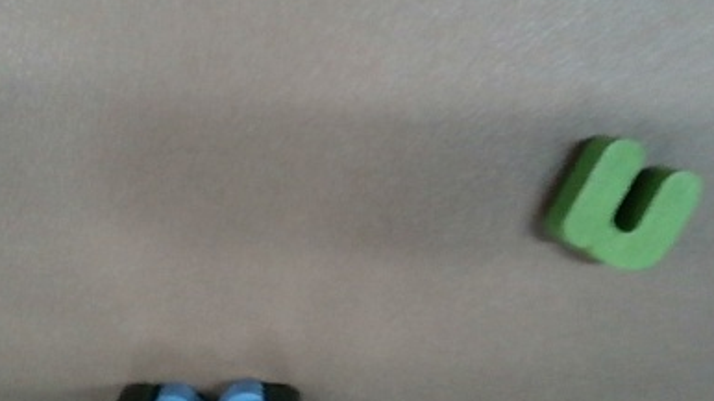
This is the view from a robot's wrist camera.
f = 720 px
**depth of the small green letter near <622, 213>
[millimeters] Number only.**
150

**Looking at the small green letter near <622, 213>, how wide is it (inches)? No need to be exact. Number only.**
1

